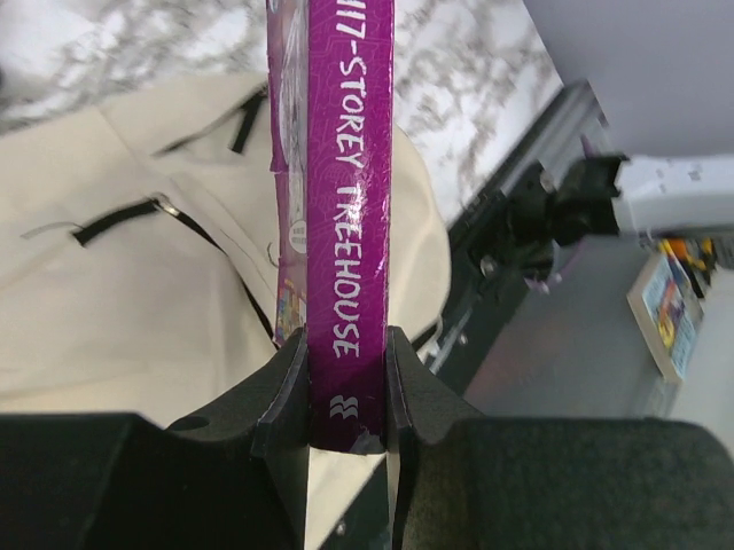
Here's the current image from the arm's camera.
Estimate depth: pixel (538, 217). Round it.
21 inches
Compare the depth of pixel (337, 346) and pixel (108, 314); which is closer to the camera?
pixel (337, 346)
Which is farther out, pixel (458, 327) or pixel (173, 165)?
pixel (458, 327)
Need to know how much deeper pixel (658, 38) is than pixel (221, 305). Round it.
13 inches
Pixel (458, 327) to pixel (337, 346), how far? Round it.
17 inches
